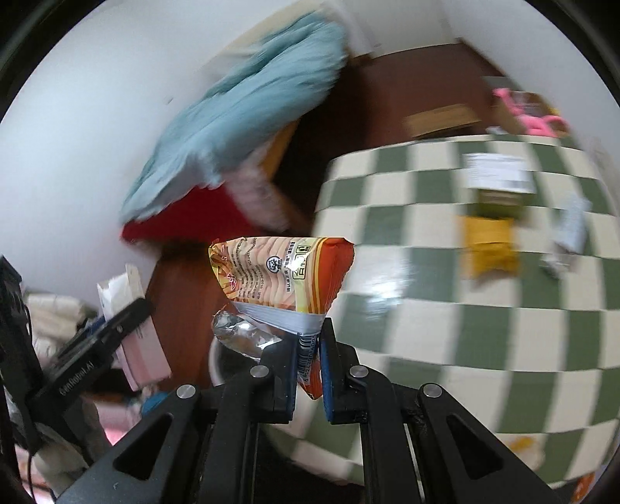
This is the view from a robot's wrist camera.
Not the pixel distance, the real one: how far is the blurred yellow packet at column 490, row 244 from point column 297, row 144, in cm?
~149.8 centimeters
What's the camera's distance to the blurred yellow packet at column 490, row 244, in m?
0.214 meters or so.
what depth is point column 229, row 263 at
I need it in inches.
Approximately 4.8 inches.
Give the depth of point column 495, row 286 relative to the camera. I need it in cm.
Around 22.9 centimeters.
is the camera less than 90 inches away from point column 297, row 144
Yes
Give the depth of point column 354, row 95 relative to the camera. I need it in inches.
I'd estimate 56.7 inches.
